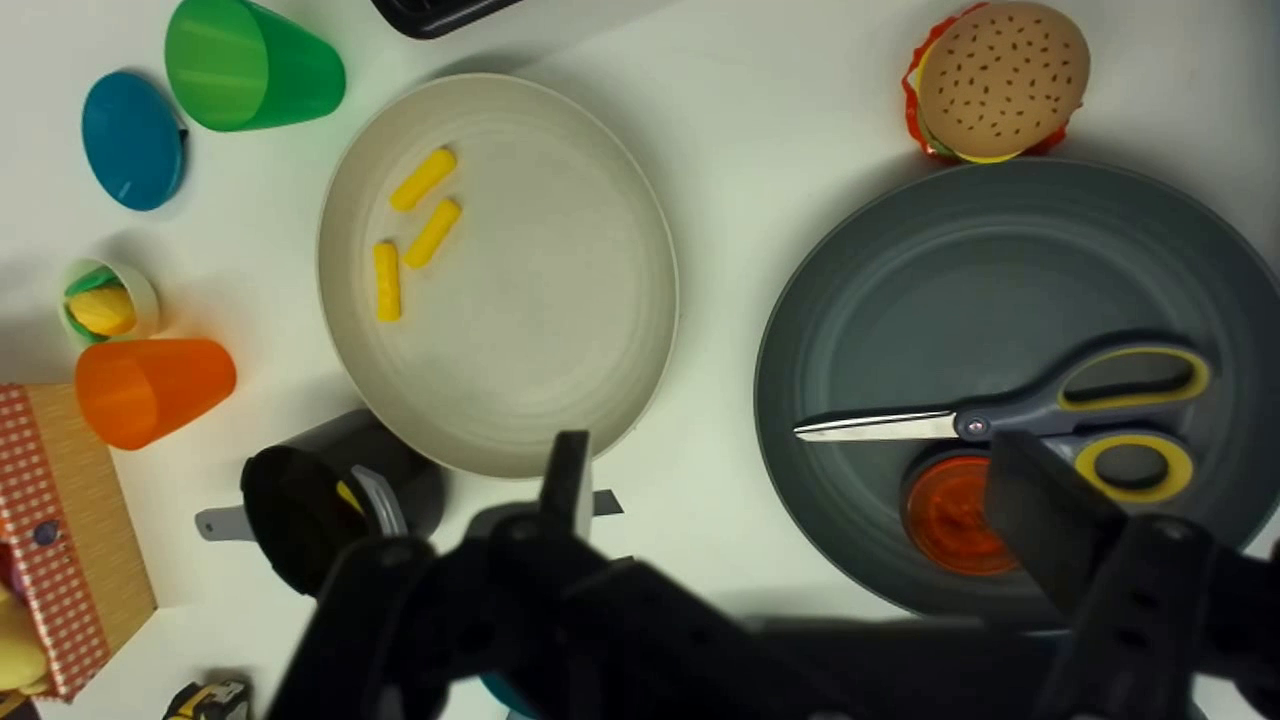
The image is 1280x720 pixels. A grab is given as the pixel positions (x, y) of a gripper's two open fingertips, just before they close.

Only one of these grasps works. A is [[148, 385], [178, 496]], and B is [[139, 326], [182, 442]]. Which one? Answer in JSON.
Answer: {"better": "B", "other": "finger_hits_object"}

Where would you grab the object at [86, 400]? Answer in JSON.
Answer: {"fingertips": [[128, 329], [175, 444]]}

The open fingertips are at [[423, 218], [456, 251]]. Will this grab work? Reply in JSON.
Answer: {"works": true}

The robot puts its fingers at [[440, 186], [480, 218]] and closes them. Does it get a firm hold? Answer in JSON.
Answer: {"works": false, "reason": "slips"}

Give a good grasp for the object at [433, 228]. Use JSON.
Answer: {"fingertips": [[421, 217], [458, 251]]}

